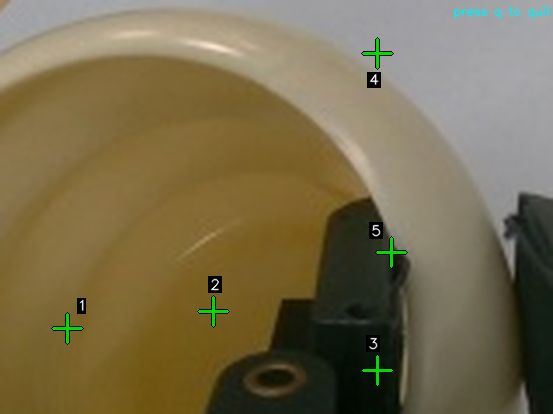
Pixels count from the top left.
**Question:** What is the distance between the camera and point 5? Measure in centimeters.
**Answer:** 8.9 cm

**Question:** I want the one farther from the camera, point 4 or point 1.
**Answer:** point 4

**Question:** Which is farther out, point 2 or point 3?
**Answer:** point 2

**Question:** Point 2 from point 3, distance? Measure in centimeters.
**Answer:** 11.5 cm

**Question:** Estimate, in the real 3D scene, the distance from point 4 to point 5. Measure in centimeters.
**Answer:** 14.8 cm

